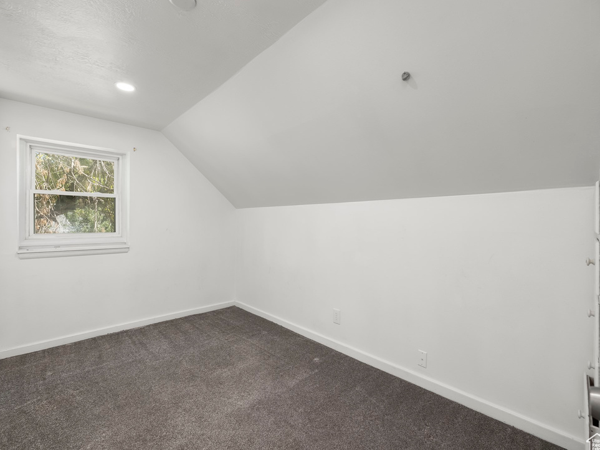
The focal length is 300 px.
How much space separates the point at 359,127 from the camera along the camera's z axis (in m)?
1.95

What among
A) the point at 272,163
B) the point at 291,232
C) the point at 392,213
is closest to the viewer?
the point at 392,213

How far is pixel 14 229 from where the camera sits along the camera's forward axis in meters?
2.65

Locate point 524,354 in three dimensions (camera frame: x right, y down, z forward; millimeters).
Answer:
(1283, 739, 1765)

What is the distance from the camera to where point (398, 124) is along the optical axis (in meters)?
1.79

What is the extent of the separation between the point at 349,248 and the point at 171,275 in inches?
88.2

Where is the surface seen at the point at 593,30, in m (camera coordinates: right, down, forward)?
(1.05, -0.70, 1.09)

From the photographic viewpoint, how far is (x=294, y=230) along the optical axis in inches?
129

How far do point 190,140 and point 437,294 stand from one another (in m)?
2.85

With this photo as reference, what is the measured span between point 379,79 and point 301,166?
1102 millimetres

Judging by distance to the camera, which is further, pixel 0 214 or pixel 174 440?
pixel 0 214

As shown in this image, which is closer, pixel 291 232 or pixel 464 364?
pixel 464 364

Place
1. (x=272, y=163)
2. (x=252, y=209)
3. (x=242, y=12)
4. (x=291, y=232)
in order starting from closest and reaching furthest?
1. (x=242, y=12)
2. (x=272, y=163)
3. (x=291, y=232)
4. (x=252, y=209)

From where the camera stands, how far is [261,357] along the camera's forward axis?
2649mm

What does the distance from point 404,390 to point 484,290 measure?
2.95ft

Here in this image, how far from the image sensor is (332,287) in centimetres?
288

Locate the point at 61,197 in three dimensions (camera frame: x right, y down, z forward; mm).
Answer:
(-2390, -280, 2984)

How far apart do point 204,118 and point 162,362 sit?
2.20 metres

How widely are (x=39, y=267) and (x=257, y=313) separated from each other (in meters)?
2.27

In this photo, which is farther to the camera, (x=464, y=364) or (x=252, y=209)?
(x=252, y=209)

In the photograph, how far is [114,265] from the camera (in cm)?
321

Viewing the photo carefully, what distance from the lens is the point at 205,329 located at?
3.31m

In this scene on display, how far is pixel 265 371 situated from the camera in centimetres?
241
